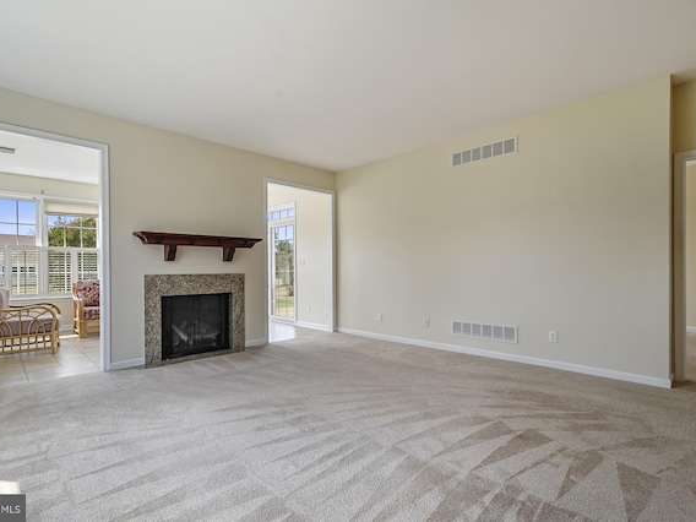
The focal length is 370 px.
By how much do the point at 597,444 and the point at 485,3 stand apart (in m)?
2.95

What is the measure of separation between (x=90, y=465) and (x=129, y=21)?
9.48 ft

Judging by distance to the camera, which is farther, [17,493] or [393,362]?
[393,362]

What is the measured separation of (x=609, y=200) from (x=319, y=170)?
165 inches

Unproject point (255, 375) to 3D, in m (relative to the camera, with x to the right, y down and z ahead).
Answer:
(-0.99, 1.21, 3.91)

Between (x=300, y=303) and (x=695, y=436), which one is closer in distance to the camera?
(x=695, y=436)

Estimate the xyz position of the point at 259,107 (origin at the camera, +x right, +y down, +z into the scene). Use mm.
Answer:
(-959, -1645, 3964)

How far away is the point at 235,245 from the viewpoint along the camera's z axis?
496 cm

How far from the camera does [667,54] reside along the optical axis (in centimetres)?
321

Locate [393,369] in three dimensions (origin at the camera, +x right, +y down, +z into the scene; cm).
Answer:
(50, 121, 419)

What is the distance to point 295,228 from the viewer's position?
25.1 ft

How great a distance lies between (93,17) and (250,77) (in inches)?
47.9

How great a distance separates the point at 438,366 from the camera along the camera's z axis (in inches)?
169

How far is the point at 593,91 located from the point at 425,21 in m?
2.22

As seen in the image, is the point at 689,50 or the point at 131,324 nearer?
the point at 689,50

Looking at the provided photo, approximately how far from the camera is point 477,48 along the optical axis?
3.01 m

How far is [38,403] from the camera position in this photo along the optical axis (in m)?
3.05

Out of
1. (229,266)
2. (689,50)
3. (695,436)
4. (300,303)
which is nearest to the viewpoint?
(695,436)

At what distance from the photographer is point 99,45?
2814 millimetres

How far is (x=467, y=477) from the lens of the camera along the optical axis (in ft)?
6.67

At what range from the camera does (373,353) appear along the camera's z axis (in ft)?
16.4

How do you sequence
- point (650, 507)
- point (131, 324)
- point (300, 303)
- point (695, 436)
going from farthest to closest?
point (300, 303) → point (131, 324) → point (695, 436) → point (650, 507)

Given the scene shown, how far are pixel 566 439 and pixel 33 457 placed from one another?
3.33m
